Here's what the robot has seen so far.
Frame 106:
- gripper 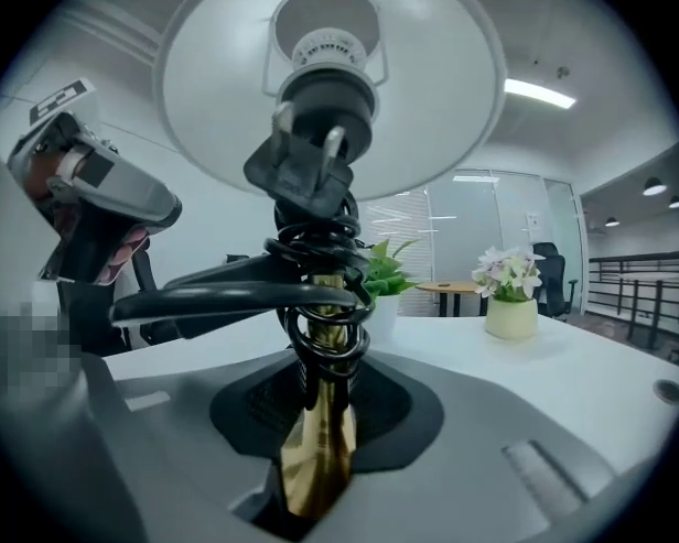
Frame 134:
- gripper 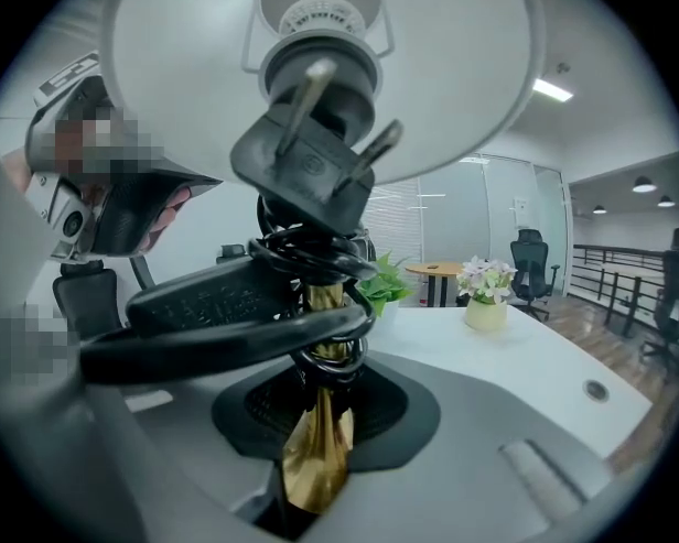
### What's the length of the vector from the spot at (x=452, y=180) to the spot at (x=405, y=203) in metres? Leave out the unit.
0.79

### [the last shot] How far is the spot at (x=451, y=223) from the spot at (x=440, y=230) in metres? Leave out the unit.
0.20

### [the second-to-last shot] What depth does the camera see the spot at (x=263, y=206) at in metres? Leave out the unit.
2.28

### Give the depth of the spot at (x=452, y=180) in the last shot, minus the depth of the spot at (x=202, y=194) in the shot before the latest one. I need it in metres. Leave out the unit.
0.51

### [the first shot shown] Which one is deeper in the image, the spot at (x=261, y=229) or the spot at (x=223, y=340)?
spot at (x=261, y=229)

